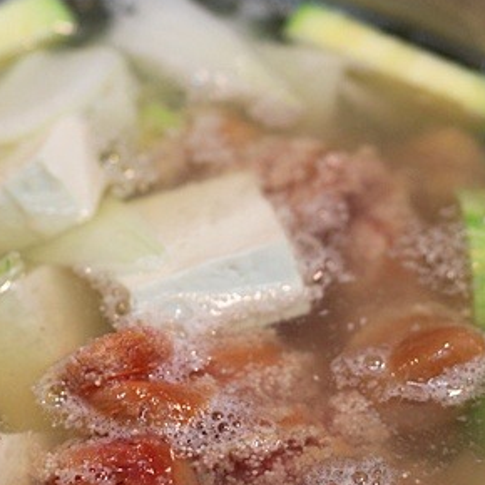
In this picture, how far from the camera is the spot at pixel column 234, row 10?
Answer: 49.8 centimeters.
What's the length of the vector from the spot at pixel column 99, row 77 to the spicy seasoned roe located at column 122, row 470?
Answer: 12.3 centimeters.
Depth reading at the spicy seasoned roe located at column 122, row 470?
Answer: 37.3 centimeters.
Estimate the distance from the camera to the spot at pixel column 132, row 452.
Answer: 37.6 centimeters.
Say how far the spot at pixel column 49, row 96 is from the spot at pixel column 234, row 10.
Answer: 6.5 centimeters.
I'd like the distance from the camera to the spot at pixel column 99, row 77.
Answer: 46.3 centimeters.
